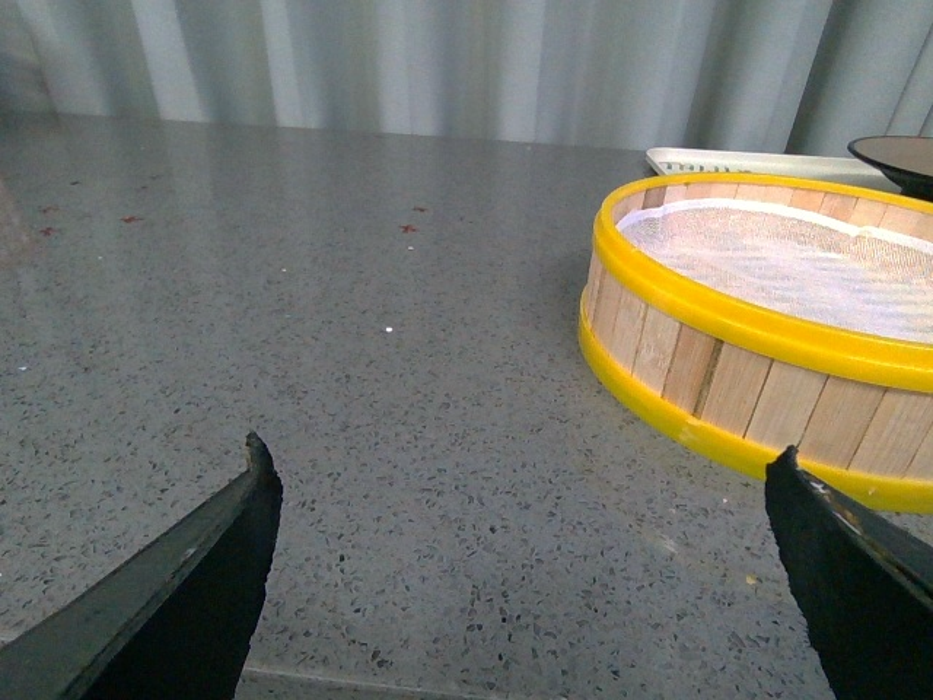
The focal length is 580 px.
<question>How big is the sideways gap from the hand to the round wooden-slat steamer basket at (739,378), and which way (centimetres)? Just the number. Count left as positive.</question>
<answer>-9.4</answer>
<question>tcp to the round wooden-slat steamer basket along the approach axis, how far
(in centimetres) Just the number.</question>
<answer>10.8</answer>
